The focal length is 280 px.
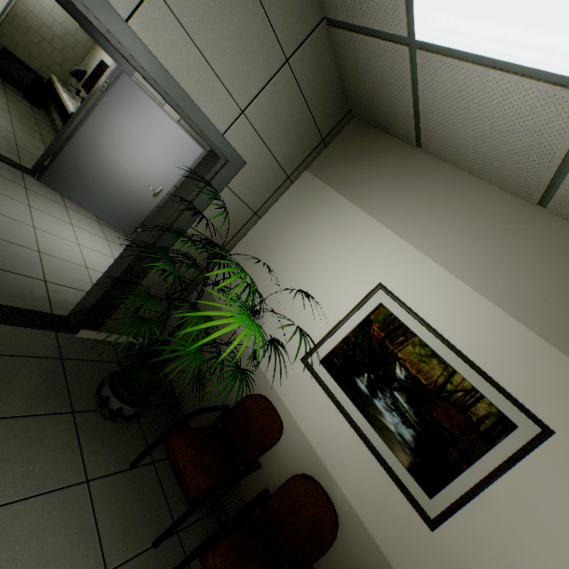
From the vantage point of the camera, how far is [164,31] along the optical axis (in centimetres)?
162

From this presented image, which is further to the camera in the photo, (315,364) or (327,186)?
(327,186)

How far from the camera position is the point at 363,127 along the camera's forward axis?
2.76 meters

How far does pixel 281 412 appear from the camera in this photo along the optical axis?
230 centimetres

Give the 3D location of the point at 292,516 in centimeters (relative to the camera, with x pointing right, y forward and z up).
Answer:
(6, 189, -155)

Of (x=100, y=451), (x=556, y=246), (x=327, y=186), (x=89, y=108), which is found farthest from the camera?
(x=89, y=108)

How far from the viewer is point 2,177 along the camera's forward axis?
12.0 feet

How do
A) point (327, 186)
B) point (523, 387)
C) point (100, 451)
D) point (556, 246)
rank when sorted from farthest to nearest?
point (327, 186), point (100, 451), point (556, 246), point (523, 387)

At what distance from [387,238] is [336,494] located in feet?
6.30

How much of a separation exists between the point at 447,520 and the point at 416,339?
1.05m

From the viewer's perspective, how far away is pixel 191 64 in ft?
5.87

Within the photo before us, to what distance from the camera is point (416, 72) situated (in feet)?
5.99

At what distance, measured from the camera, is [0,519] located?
1406 millimetres

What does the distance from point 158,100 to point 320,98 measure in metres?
3.35

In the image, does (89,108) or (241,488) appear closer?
(241,488)

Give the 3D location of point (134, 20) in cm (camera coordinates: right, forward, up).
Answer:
(-80, 152, 141)

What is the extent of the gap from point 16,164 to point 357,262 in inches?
199

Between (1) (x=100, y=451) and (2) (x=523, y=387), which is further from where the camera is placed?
(1) (x=100, y=451)

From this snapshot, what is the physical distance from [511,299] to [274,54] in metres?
2.33

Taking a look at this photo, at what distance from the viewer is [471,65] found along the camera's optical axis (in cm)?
150

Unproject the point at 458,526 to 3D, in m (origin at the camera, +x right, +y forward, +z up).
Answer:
(1.00, 1.64, -1.39)

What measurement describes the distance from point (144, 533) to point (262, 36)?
3.35 meters

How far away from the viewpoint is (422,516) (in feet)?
5.57
